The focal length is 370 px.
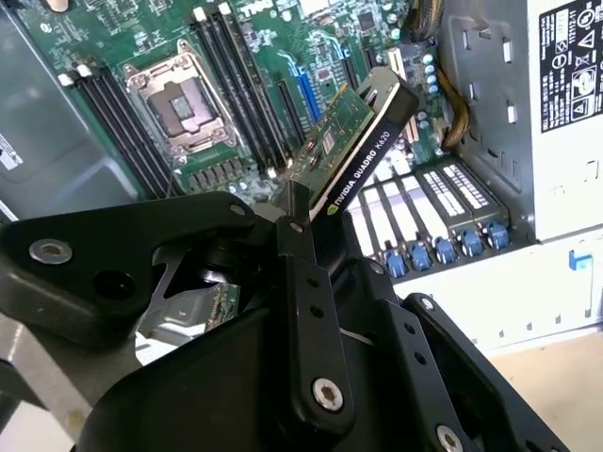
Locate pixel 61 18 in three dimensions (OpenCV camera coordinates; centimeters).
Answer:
(-20.1, -17.5, 31.1)

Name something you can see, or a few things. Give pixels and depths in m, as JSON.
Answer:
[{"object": "gpu", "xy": [363, 140], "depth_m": 0.129}]

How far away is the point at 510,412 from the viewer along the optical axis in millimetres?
80

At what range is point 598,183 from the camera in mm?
233

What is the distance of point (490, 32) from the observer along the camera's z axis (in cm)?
23.0

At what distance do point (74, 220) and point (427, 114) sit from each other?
13.34 inches

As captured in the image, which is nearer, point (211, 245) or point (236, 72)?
point (211, 245)

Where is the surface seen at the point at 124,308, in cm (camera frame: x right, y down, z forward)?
(-3.1, 1.5, 6.5)

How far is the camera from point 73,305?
0.201 feet

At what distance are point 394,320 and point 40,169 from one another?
0.307 meters

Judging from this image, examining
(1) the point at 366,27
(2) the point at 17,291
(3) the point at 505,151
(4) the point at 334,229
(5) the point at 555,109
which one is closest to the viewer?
(2) the point at 17,291

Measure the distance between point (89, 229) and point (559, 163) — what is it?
10.06 inches

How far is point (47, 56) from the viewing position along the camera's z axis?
1.069 feet

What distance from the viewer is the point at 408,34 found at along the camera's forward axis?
0.258 metres

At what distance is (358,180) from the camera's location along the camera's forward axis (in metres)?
0.134

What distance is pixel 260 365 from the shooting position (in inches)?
2.78

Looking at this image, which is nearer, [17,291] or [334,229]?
[17,291]

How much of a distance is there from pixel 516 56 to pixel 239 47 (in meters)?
0.217
